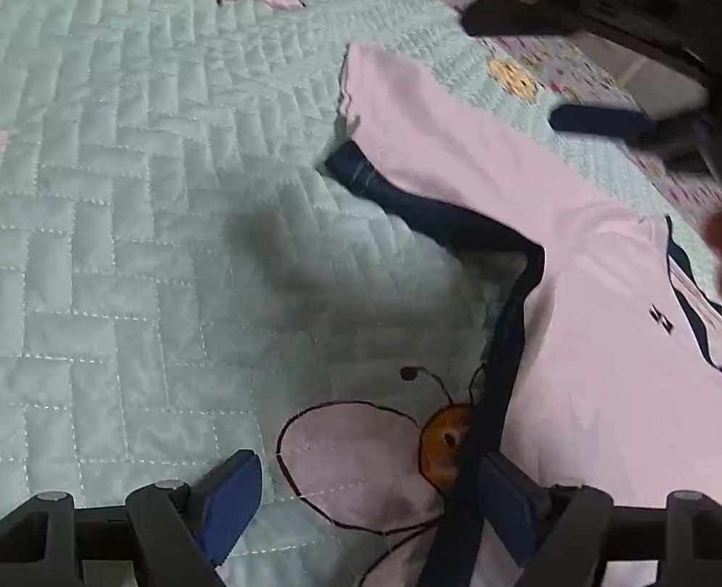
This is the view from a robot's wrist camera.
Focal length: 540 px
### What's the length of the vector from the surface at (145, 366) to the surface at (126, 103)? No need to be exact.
5 inches.

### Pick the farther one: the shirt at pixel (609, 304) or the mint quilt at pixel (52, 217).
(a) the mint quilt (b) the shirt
b

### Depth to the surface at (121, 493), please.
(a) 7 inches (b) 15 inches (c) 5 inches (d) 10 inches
c

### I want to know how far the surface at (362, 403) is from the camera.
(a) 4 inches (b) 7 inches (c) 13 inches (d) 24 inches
b

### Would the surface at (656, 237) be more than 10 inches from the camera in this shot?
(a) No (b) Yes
b

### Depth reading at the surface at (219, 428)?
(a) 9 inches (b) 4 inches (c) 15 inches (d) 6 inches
d

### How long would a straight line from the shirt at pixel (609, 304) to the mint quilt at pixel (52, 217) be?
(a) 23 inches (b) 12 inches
b

